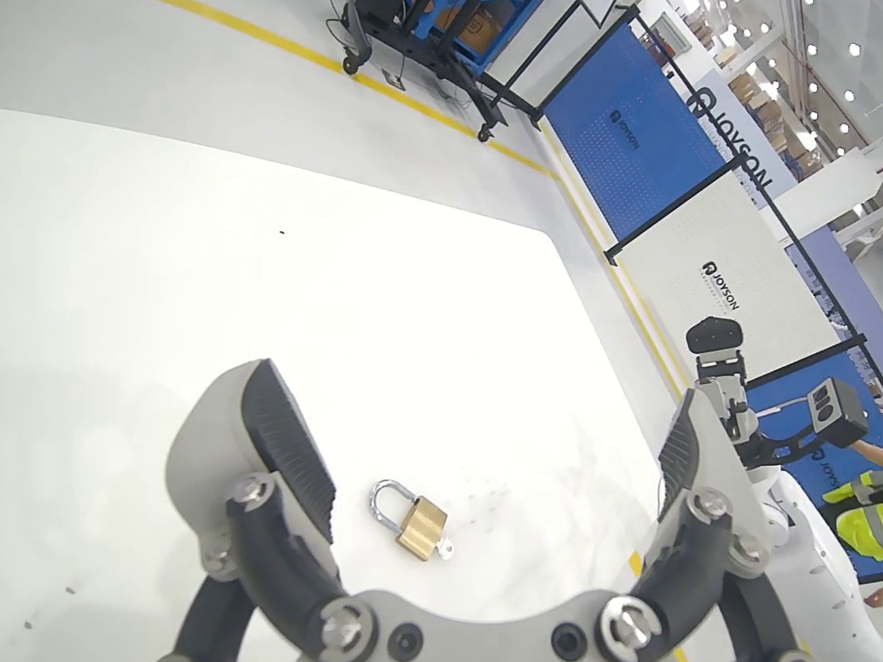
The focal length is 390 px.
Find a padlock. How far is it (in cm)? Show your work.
Position in the image: (419, 535)
Edges: (397, 542), (428, 499)
Apparent size = √((428 − 397)² + (542 − 499)²) = 53 px
True size ≈ 4.5 cm
Distance from the camera = focal length × true size ÷ apparent size = 390 × 4.5 ÷ 53 = 33.1 cm
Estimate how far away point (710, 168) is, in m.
2.714
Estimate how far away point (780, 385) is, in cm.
271.4
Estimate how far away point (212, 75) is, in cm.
129.1
